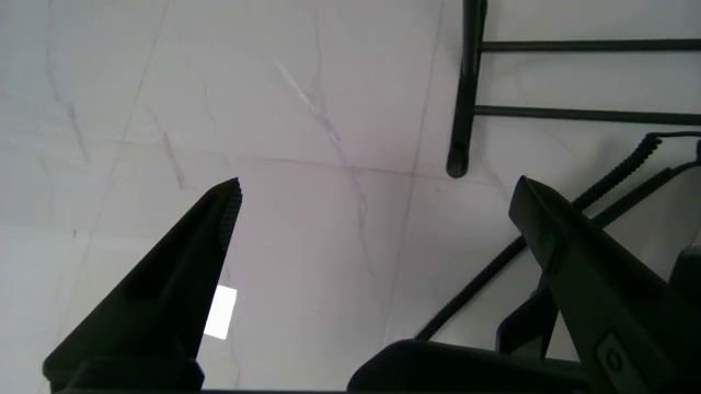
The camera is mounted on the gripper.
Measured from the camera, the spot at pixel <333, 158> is 77 cm away.
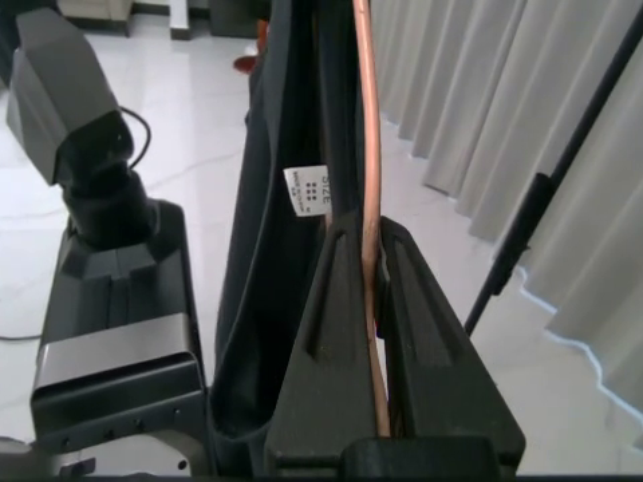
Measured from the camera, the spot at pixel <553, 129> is 141 cm away.
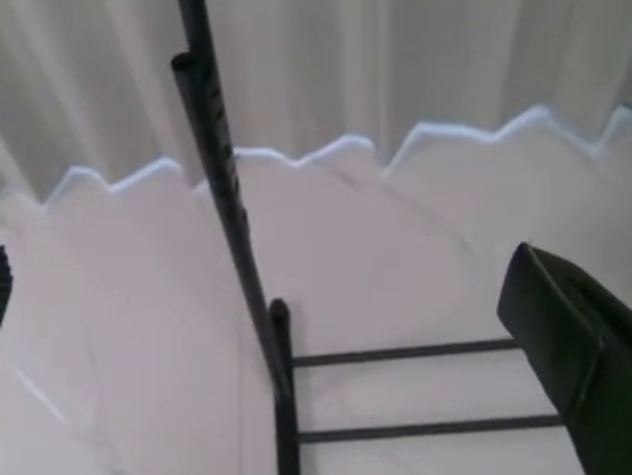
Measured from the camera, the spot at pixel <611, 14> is 124 cm away.
